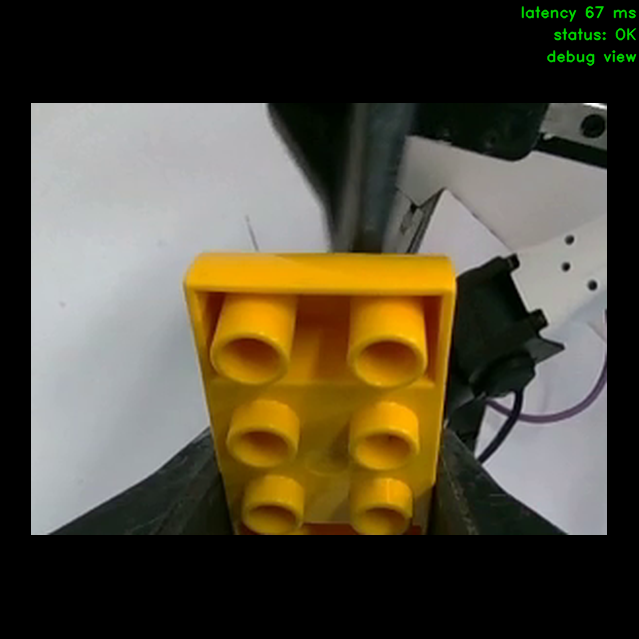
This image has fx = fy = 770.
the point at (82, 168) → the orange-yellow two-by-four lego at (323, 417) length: 496 mm.
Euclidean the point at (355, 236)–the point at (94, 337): 405 mm.
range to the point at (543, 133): 177 mm.
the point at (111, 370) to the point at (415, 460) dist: 400 mm.
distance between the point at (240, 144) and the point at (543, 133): 525 mm.
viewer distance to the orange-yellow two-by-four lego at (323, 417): 103 mm.
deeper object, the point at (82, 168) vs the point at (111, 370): The point at (82, 168).
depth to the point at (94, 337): 487 mm.
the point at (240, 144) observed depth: 677 mm.
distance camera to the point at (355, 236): 109 mm.
